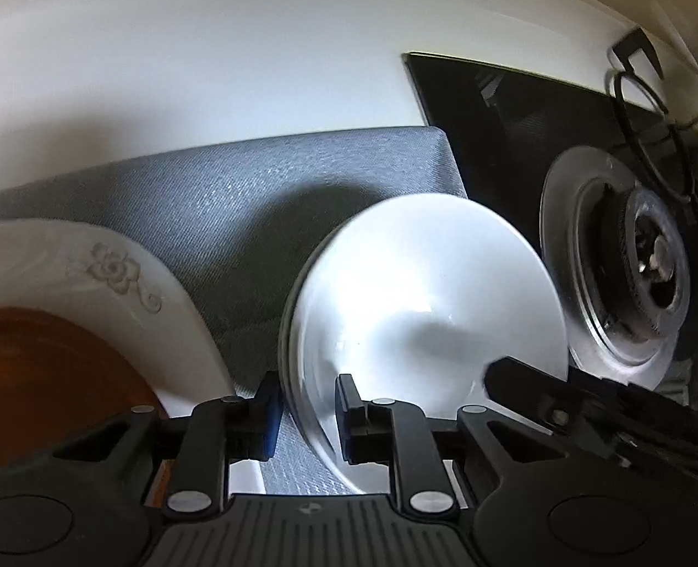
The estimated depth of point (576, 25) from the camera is 32.2 centimetres.
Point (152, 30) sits 19.4 centimetres from the camera.
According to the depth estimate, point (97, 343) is 13.6 centimetres from the camera.
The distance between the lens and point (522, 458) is 7.9 centimetres.
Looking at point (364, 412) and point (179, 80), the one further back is point (179, 80).
